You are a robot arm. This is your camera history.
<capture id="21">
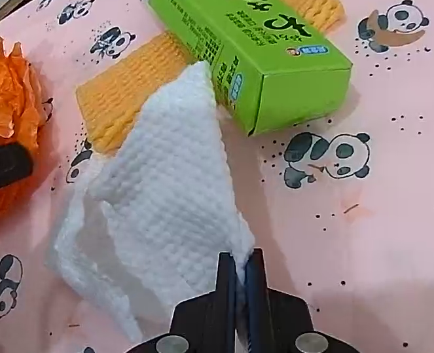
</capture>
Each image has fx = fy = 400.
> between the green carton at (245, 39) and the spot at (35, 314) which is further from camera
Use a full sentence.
When the green carton at (245, 39) and the spot at (35, 314) are compared by camera distance, the farther is the spot at (35, 314).
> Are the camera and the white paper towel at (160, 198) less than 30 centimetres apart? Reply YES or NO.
YES
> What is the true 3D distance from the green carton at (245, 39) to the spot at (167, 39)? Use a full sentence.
Between the green carton at (245, 39) and the spot at (167, 39), the distance is 8.1 centimetres.
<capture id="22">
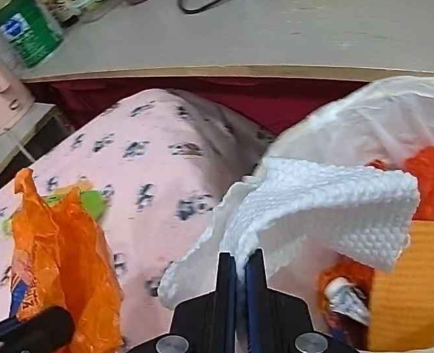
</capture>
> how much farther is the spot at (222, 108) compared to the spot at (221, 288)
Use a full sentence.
The depth of the spot at (222, 108) exceeds that of the spot at (221, 288) by 54.2 centimetres.
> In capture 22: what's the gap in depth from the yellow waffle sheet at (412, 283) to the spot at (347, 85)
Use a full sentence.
The distance from the camera to the spot at (347, 85) exceeds that to the yellow waffle sheet at (412, 283) by 10.1 centimetres.
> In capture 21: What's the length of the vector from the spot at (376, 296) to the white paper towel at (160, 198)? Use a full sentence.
The 3D distance between the spot at (376, 296) and the white paper towel at (160, 198) comes to 8.0 centimetres.
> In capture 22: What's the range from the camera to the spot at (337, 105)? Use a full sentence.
From where the picture was taken, the spot at (337, 105) is about 35.3 centimetres away.
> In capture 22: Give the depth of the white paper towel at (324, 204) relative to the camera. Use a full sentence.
The camera sees the white paper towel at (324, 204) at a depth of 13.3 centimetres.
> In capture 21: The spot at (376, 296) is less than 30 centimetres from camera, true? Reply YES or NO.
YES
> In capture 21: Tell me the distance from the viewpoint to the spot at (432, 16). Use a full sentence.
Looking through the camera, the spot at (432, 16) is about 16.3 centimetres away.
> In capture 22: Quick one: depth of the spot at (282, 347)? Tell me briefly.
The spot at (282, 347) sits 8.2 centimetres from the camera.
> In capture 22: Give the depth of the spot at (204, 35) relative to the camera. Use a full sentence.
The range from the camera to the spot at (204, 35) is 56.9 centimetres.
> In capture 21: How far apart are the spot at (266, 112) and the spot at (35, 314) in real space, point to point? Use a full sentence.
The real-world distance between the spot at (266, 112) and the spot at (35, 314) is approximately 13.8 centimetres.
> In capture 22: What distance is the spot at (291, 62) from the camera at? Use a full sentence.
The spot at (291, 62) lies at roughly 41.3 centimetres from the camera.
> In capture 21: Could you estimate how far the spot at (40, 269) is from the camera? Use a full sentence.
In camera coordinates, the spot at (40, 269) has a depth of 18.1 centimetres.
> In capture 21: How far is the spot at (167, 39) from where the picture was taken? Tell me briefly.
The spot at (167, 39) is at a depth of 21.3 centimetres.
